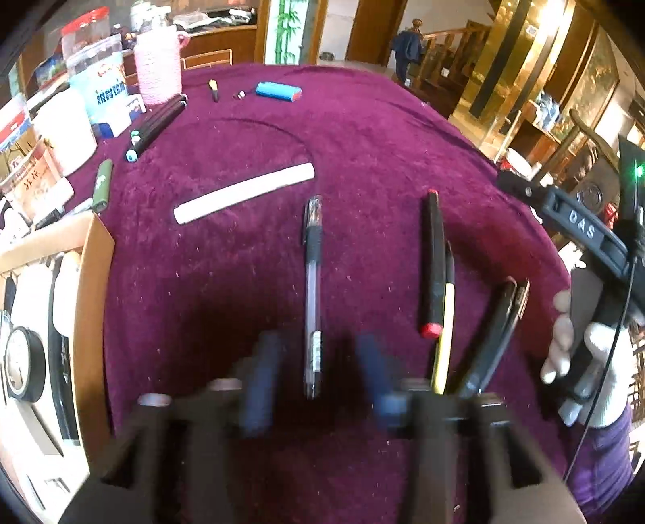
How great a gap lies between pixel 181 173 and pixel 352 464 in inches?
10.58

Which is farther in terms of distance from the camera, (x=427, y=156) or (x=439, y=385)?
(x=427, y=156)

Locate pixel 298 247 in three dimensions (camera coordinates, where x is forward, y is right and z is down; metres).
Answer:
(0.175, -0.016, -0.017)

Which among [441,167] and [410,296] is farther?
[441,167]

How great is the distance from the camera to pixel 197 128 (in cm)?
24.5

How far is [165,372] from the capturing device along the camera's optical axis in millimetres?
116

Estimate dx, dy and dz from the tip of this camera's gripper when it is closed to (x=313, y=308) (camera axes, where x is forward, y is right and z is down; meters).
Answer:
(0.021, -0.005, -0.012)

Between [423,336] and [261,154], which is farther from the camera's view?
[261,154]

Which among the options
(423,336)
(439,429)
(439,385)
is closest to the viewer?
(439,429)

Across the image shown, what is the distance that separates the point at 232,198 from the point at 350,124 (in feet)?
0.688

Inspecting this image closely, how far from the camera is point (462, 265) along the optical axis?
0.193m

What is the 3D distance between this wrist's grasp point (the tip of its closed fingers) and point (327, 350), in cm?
1.6

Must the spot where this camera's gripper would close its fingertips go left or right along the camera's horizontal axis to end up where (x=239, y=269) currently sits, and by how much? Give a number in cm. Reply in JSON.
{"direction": "left", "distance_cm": 5.4}

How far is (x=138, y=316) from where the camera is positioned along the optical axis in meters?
0.128

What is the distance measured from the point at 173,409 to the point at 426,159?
1.123 ft

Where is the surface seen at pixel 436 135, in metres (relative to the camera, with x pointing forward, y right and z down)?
(0.335, 0.192, -0.226)

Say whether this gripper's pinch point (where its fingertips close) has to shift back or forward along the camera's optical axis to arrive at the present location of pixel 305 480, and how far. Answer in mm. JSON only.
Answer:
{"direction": "back", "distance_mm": 32}

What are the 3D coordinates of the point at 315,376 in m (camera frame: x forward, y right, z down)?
(0.132, -0.003, 0.059)

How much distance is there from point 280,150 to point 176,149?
0.120 m

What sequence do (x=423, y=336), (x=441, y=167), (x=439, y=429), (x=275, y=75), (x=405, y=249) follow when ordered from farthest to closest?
(x=275, y=75) > (x=441, y=167) > (x=405, y=249) > (x=423, y=336) > (x=439, y=429)

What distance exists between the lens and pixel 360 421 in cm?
12.1

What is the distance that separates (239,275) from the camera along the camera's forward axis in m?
0.156

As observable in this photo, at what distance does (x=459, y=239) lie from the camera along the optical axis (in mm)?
209

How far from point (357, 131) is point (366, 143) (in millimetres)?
33

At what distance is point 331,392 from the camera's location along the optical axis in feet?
0.420

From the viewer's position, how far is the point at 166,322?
0.131 metres

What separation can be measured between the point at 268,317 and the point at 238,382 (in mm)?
67
